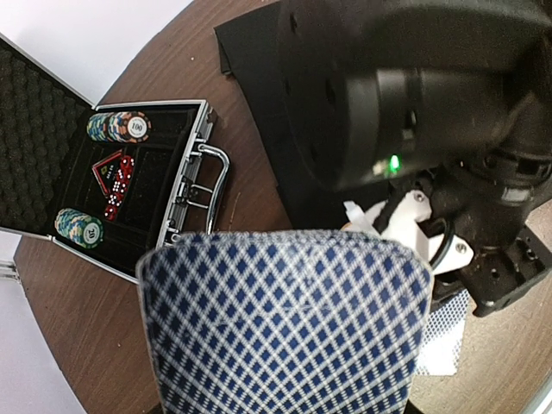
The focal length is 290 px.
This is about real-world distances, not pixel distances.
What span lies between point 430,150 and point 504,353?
24.8 cm

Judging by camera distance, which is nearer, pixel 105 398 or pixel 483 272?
pixel 483 272

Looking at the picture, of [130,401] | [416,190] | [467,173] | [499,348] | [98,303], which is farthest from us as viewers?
[98,303]

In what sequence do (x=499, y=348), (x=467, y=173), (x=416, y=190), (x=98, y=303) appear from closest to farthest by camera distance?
(x=467, y=173)
(x=416, y=190)
(x=499, y=348)
(x=98, y=303)

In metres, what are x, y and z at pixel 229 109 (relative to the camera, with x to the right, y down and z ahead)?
(-0.063, -0.122, 0.316)

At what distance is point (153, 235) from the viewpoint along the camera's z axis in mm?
263

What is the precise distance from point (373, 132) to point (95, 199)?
0.393 m

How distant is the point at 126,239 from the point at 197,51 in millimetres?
276

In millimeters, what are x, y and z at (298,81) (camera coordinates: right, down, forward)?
(4, -35, 71)

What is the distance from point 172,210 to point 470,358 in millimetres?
313

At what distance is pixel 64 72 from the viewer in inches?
12.80

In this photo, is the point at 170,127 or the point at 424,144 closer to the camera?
the point at 424,144

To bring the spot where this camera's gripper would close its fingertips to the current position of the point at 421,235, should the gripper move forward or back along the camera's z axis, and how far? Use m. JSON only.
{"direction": "forward", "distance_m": 0.039}

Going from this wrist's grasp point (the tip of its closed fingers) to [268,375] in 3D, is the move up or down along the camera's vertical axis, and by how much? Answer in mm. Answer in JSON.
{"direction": "up", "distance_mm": 18}

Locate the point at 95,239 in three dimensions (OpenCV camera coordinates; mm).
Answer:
(-237, 30, 310)

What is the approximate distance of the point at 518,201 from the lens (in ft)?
0.319

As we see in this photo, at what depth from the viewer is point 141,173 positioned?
322mm

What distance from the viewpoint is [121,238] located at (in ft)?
1.018

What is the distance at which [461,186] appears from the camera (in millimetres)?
115

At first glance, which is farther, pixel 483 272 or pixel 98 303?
pixel 98 303

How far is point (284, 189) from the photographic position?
264 millimetres

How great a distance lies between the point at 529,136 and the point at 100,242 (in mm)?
408

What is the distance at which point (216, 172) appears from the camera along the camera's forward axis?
0.301 metres

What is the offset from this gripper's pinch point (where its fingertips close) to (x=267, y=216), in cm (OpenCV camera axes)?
(-1.7, -5.1, 18.2)

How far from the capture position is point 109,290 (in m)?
0.308

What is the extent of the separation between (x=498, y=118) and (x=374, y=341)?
6.7cm

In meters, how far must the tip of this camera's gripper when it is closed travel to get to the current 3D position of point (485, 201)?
0.106
